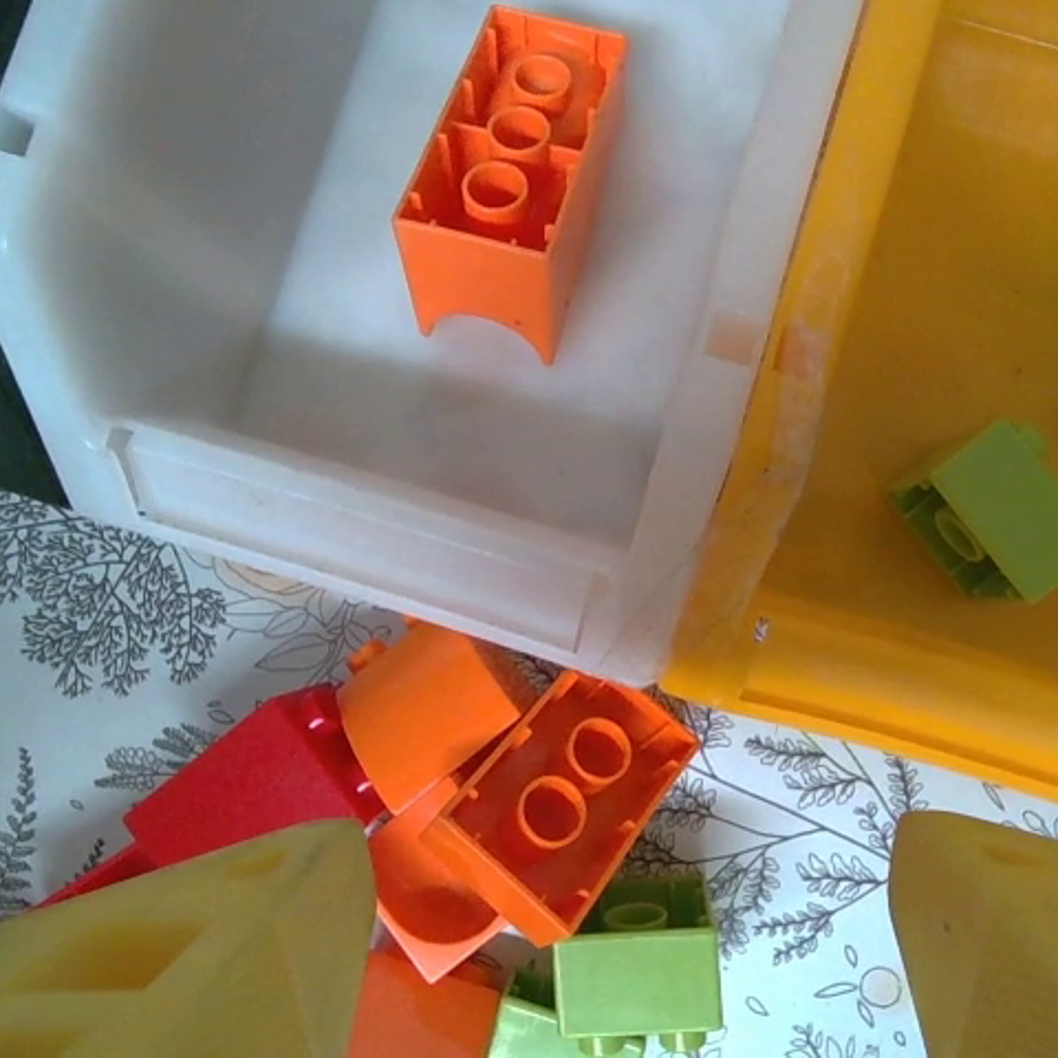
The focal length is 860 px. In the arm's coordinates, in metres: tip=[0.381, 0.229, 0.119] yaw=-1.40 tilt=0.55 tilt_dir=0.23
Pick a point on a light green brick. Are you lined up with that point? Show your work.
Light green brick: pixel (627, 979)
Going straight down, the gripper lands at: (643, 750)
Offset right in the picture ~ -0.004 m
Offset up in the picture ~ -0.042 m
Picture right, in the arm's axes = (cos(yaw), sin(yaw)) = (cos(-1.40), sin(-1.40)) = (0.170, -0.985)
Picture up, in the arm's axes = (-sin(yaw), cos(yaw)) = (0.985, 0.170)
Move = offset right * picture right + offset up * picture up = -0.004 * (0.170, -0.985) + (-0.042) * (0.985, 0.170) = (-0.042, -0.003) m
Goal = tip + move = (0.381, 0.229) + (-0.042, -0.003) = (0.339, 0.226) m
Length of the move = sqrt((-0.042)**2 + (-0.003)**2) = 0.042 m
Lined up (within 0.02 m)? 0.042 >= 0.02, so no
